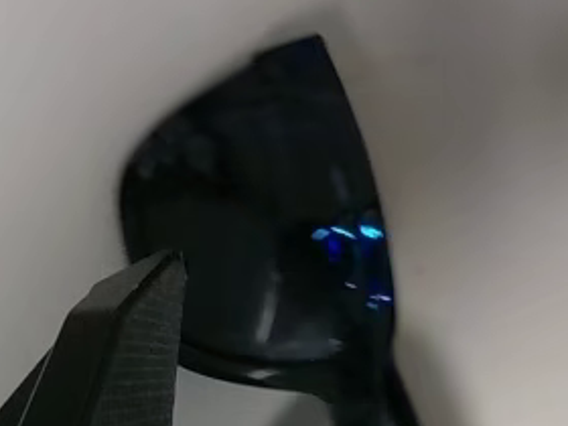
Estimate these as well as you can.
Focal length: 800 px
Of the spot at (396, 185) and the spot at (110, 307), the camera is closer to the spot at (110, 307).
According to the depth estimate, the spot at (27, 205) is 16.7 cm from the camera.
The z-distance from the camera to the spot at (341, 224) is 16.4 cm.
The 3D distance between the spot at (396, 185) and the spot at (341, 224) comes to 1.7 cm.
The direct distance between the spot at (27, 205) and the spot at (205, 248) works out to 3.7 cm.
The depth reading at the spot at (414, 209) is 17.2 cm.
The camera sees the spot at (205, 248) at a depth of 16.4 cm.
